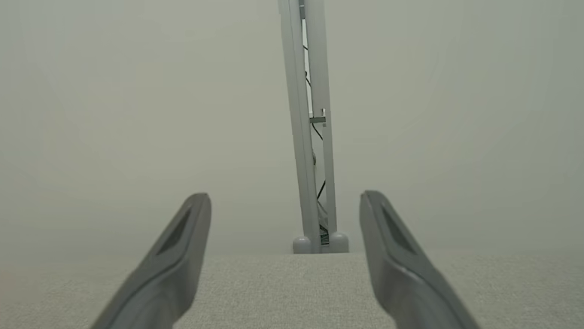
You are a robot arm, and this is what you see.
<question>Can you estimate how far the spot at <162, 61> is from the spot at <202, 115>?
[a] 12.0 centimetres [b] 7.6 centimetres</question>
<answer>[a]</answer>
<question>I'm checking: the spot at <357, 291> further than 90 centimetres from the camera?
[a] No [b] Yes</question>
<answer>[a]</answer>
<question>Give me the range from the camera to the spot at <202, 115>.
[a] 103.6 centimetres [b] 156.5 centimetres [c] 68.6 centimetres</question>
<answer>[c]</answer>
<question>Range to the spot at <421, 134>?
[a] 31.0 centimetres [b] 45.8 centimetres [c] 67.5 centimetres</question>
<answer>[c]</answer>
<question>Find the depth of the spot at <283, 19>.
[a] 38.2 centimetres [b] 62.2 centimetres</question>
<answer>[b]</answer>
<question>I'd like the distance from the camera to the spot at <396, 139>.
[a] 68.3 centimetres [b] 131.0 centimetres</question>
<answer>[a]</answer>
